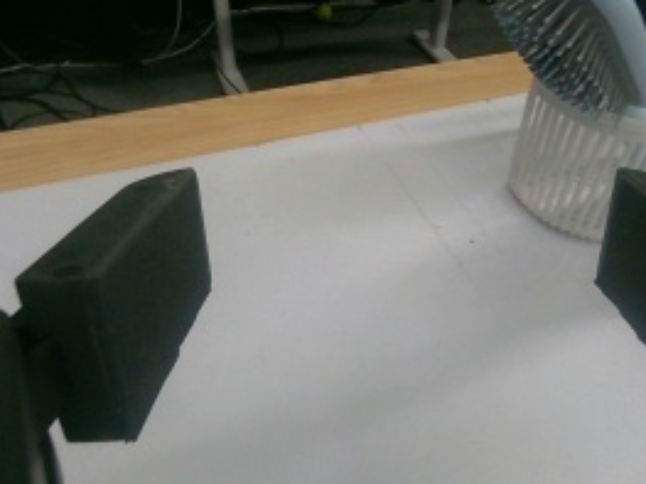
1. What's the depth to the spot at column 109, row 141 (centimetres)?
41.3 cm
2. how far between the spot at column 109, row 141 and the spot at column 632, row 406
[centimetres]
38.5 cm
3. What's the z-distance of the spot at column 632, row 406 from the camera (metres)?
0.248 m
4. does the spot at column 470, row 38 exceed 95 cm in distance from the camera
yes
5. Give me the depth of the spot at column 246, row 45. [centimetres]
179.4 cm
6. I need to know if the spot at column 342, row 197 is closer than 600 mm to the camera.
yes
